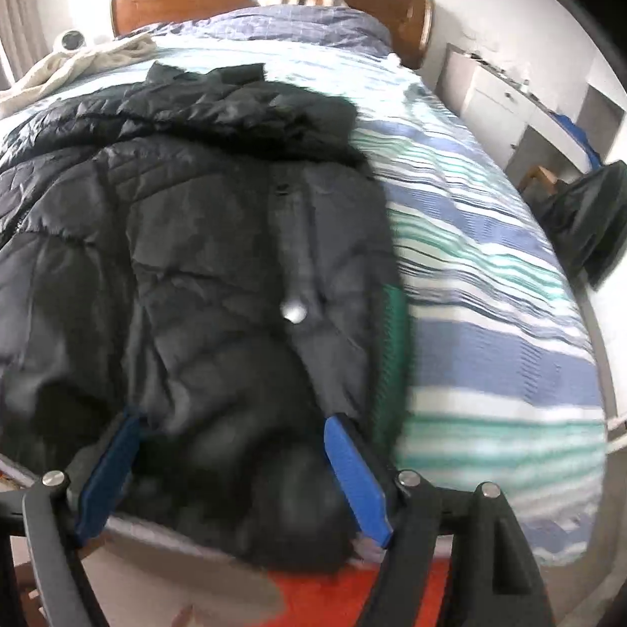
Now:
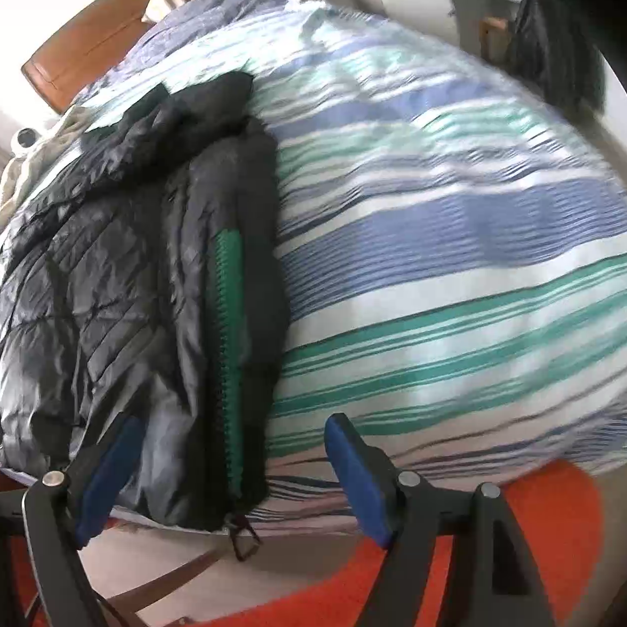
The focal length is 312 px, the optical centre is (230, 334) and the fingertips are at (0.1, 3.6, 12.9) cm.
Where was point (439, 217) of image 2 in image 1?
[504, 349]
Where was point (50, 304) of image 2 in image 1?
[97, 231]
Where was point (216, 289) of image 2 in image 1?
[383, 343]
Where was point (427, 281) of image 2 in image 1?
[495, 397]
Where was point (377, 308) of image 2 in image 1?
[468, 404]
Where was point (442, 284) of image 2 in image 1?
[502, 403]
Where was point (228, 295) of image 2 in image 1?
[397, 357]
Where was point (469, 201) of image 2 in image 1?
[521, 345]
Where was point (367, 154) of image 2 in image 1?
[457, 260]
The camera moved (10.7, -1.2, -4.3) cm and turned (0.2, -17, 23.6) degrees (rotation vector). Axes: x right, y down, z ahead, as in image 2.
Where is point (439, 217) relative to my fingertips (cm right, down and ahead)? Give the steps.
Same point in image 1: (504, 349)
Lens distortion: too large to triangulate
Depth: about 14.2 cm
Right of the camera: about 12.1 cm
Down from the camera: about -6.8 cm
Offset = (right, down, depth) - fingertips = (12.1, -6.8, 14.2) - (0.1, 3.6, 12.9) = (12.0, -10.4, 1.3) cm
Between the fingers? no
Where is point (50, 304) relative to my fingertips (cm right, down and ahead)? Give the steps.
Same point in image 1: (97, 231)
Lens distortion: too large to triangulate
Depth: about 22.3 cm
Right of the camera: about -14.7 cm
Down from the camera: about -2.4 cm
Offset = (right, down, depth) - fingertips = (-14.7, -2.4, 22.3) - (0.1, 3.6, 12.9) = (-14.8, -6.0, 9.4) cm
Between the fingers? no
